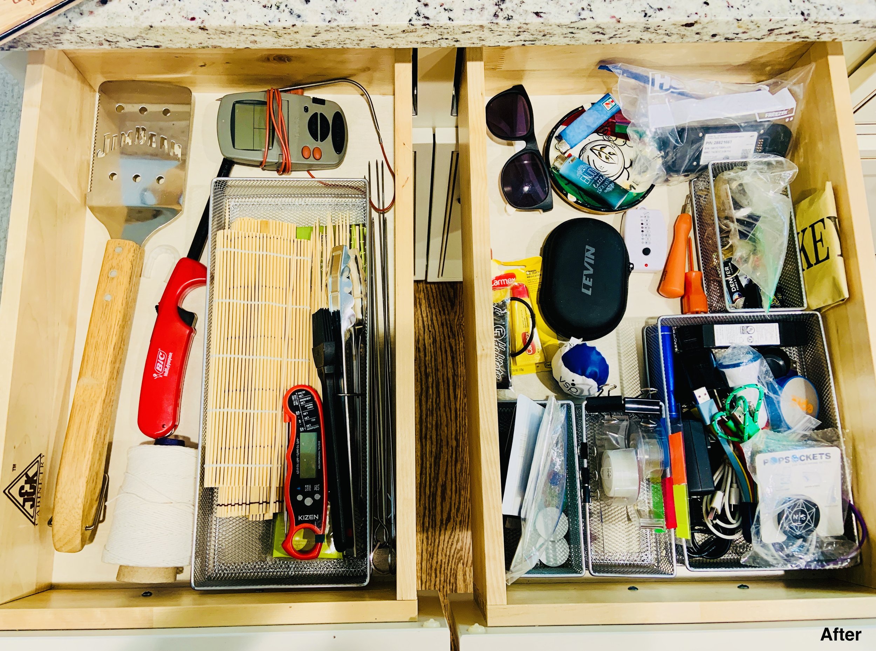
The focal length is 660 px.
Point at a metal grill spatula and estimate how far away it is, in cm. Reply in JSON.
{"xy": [129, 221], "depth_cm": 62.0}
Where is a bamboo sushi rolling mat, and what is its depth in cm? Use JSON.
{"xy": [261, 353], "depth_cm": 58.0}
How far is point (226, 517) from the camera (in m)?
0.570
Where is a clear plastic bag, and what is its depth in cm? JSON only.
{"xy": [704, 119], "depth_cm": 63.5}
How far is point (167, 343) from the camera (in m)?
0.590
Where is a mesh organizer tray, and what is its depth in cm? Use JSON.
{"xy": [240, 535], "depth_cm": 57.6}
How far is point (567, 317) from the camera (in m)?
0.620
